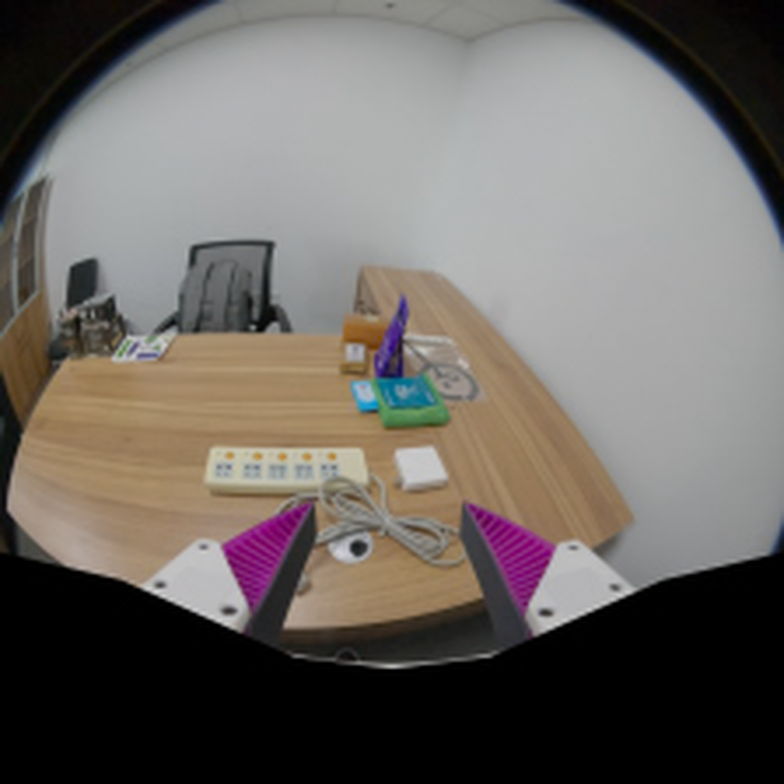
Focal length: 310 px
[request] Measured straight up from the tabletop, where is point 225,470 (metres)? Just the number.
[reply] 0.035
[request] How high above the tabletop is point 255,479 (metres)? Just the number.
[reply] 0.035
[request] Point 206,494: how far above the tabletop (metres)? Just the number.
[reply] 0.000
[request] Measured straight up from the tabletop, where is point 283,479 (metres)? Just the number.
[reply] 0.034
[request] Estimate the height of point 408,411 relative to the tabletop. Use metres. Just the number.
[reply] 0.025
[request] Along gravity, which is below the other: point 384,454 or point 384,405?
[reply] point 384,454
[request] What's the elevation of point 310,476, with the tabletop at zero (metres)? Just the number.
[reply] 0.033
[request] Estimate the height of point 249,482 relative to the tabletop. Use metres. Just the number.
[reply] 0.033
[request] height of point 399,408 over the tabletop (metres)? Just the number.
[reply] 0.025
